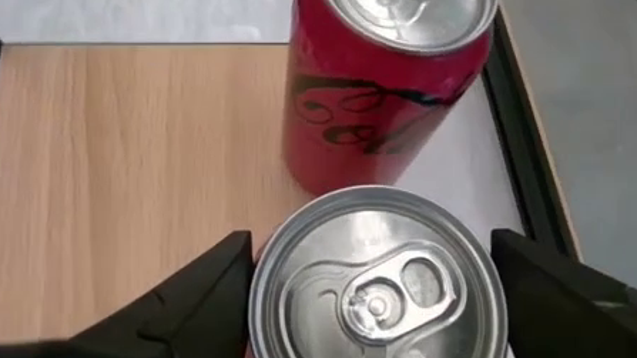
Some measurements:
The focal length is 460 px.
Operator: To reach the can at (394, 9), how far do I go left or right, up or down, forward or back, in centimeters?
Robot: 0.9 right, 5.6 up, 4.6 forward
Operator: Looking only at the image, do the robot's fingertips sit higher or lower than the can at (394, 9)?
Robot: lower
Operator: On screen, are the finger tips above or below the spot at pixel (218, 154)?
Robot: below
